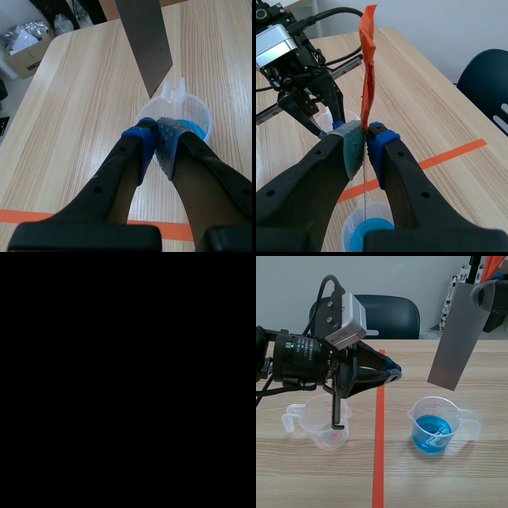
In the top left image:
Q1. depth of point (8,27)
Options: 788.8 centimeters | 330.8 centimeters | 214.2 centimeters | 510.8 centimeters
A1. 214.2 centimeters

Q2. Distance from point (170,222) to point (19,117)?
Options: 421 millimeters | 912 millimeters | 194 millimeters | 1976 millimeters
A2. 421 millimeters

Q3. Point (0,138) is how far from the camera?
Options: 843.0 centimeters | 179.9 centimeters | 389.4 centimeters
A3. 179.9 centimeters

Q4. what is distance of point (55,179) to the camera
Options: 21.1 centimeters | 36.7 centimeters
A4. 36.7 centimeters

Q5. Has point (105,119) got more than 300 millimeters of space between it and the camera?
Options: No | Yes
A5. Yes

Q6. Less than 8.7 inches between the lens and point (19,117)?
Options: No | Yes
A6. No

